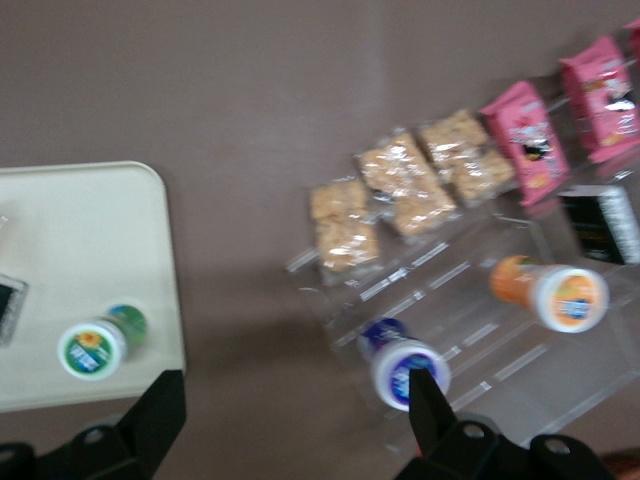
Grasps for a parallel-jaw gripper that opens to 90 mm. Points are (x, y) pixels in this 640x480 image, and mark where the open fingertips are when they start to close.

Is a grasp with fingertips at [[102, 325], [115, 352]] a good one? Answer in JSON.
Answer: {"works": false, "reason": "too_narrow"}

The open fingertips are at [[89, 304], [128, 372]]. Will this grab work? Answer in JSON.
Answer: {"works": true}

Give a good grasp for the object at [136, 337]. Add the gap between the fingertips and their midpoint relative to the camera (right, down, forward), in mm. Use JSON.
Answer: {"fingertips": [[77, 312], [129, 369]], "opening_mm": 78, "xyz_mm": [-224, 103, 389]}

